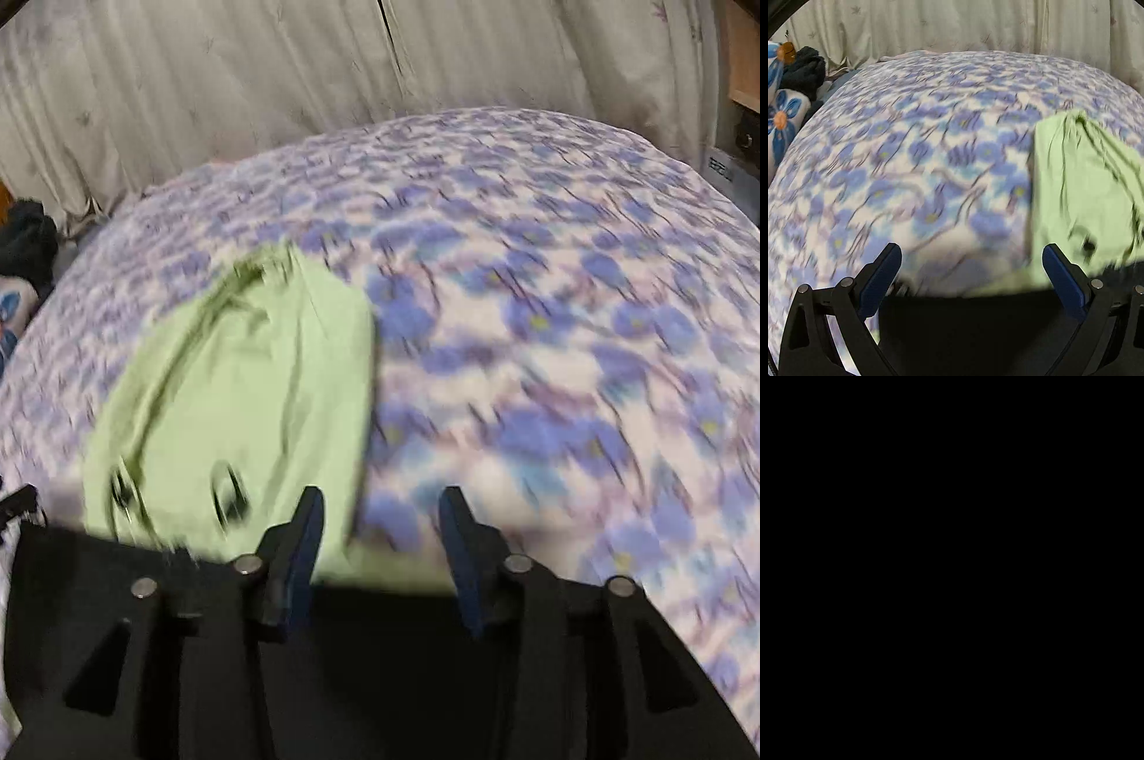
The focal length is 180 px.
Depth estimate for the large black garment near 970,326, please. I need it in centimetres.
12.0 centimetres.
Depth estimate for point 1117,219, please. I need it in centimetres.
15.4 centimetres.
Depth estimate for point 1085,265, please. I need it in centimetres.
13.7 centimetres.
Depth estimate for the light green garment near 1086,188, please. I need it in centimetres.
18.5 centimetres.
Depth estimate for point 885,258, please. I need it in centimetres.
9.1 centimetres.
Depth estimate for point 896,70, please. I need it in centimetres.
52.3 centimetres.
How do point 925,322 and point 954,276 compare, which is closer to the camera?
Point 925,322.
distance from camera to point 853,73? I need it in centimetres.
67.1 centimetres.
